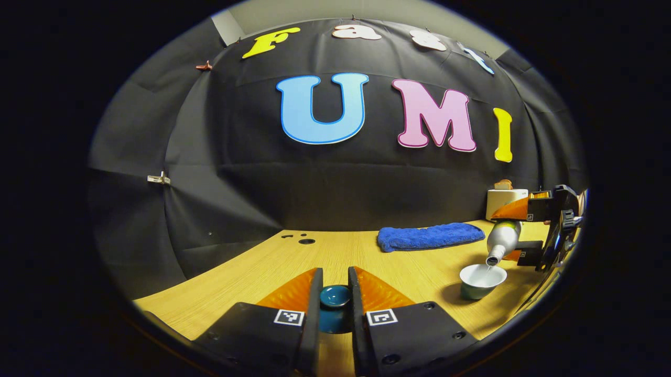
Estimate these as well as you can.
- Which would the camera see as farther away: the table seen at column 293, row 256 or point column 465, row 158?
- point column 465, row 158
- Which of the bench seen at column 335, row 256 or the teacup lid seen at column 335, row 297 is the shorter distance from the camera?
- the teacup lid
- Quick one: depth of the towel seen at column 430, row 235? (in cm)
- approx. 44.4 cm
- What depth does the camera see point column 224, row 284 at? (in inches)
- approx. 8.5 in
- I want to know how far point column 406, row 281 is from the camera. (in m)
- approx. 0.255 m
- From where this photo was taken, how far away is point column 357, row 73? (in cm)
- approx. 47.2 cm
